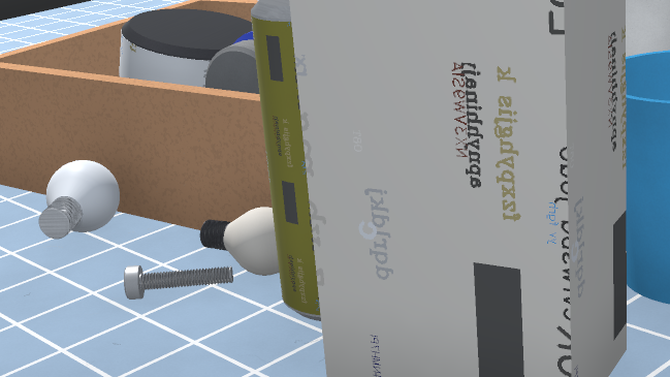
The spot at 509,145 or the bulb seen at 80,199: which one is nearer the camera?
The spot at 509,145
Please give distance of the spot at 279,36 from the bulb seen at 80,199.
188 millimeters
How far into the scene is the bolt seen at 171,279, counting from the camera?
513 millimeters
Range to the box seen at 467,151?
370 millimeters
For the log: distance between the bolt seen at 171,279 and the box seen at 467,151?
192 millimeters
